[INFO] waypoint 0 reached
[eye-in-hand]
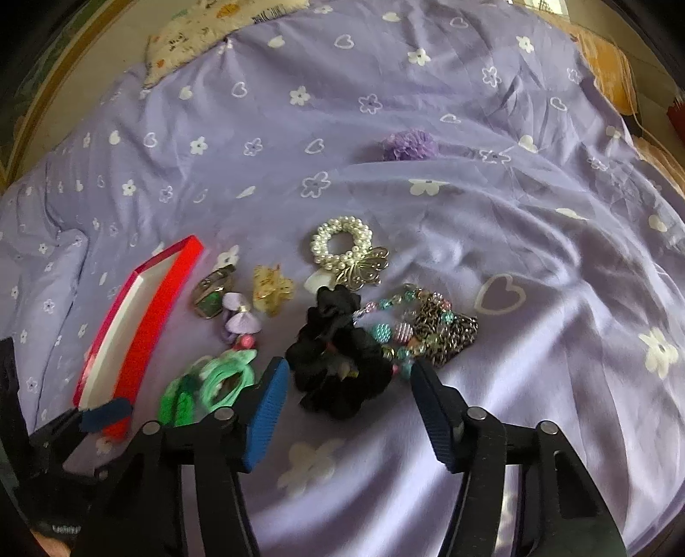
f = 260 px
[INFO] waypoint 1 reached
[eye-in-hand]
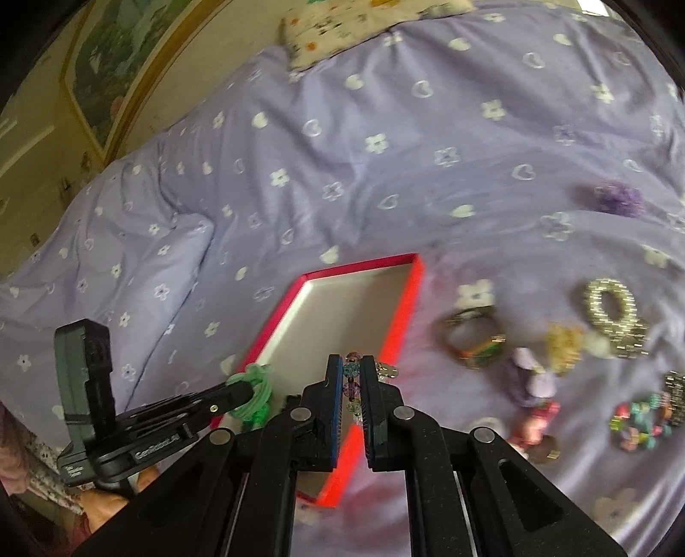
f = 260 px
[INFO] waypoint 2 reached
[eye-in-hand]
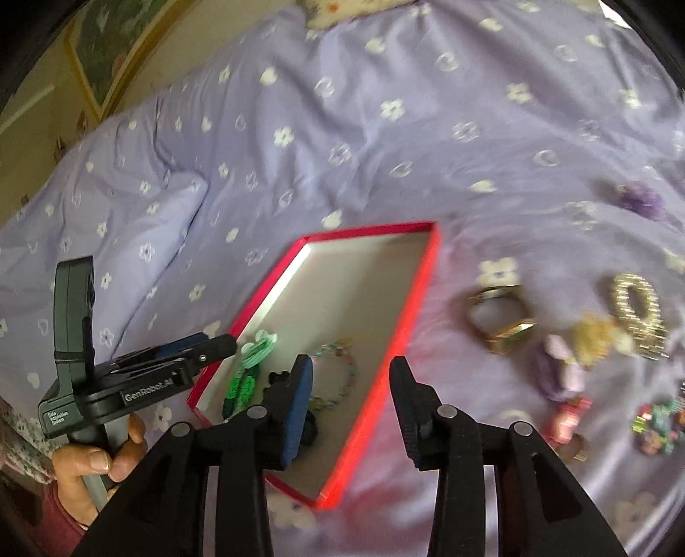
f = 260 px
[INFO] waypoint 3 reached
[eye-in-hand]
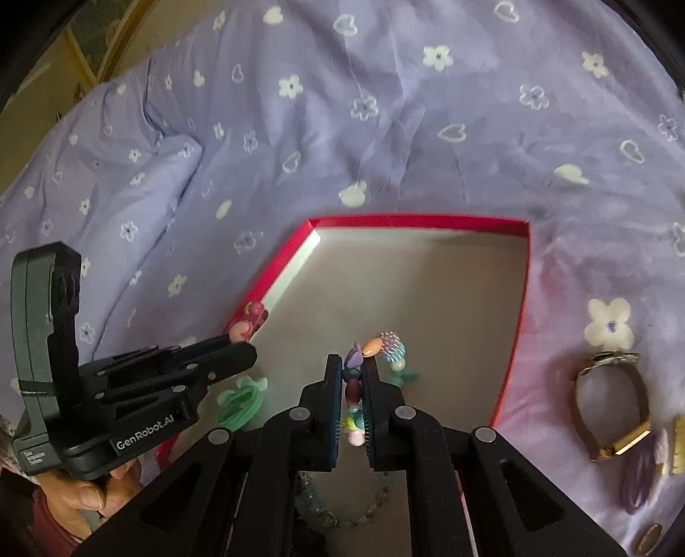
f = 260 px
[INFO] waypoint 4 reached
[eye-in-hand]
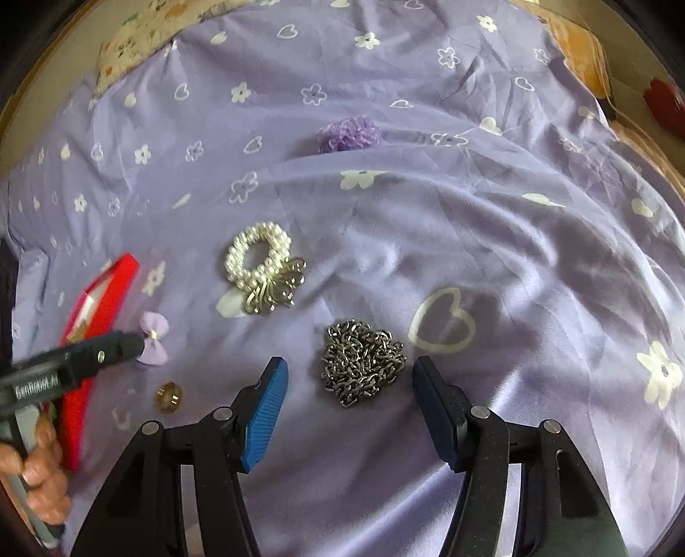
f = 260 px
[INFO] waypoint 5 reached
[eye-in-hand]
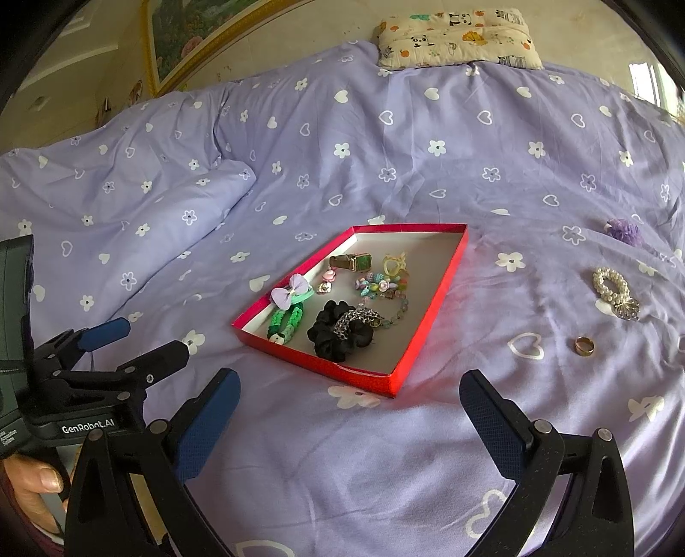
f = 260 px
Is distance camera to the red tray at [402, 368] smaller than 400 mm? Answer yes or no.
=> Yes.
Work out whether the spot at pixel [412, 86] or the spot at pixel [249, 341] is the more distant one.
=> The spot at pixel [412, 86].
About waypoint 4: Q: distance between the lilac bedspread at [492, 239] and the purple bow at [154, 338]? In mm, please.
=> Roughly 251 mm.
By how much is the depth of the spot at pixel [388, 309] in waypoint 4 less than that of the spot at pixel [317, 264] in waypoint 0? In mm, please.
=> 96 mm.
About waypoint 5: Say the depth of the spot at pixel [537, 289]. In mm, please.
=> Roughly 244 mm.
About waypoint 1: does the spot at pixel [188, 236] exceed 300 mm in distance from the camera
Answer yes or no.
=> Yes.
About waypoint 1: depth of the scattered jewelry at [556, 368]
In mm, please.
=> Roughly 158 mm.
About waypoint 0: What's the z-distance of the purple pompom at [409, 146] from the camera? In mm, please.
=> Roughly 289 mm.
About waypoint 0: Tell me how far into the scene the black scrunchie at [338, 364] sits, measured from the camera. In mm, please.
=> Roughly 147 mm.
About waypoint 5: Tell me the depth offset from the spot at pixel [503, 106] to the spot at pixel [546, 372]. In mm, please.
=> Roughly -259 mm.
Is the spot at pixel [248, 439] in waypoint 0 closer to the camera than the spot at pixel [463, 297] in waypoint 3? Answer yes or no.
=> Yes.
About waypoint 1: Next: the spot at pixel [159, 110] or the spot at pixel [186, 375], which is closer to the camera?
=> The spot at pixel [186, 375].
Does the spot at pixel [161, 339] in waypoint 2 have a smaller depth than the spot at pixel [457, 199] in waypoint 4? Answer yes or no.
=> No.
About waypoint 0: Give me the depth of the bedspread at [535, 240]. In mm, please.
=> Roughly 172 mm.
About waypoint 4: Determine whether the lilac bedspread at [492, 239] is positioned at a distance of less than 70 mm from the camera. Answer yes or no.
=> No.
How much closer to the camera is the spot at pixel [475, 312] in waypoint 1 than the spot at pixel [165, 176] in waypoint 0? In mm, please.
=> 222 mm.
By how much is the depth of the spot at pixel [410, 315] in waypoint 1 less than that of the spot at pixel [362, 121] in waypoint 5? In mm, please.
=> 269 mm.
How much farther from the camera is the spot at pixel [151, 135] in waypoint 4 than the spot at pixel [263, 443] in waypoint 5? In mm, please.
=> 201 mm.
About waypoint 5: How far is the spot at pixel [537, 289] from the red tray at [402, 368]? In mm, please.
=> Roughly 195 mm.
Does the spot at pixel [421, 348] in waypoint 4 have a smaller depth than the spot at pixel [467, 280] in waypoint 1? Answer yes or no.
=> Yes.
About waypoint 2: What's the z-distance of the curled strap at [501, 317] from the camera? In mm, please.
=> Roughly 196 mm.
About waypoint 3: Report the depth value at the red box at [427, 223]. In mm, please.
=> Roughly 194 mm.
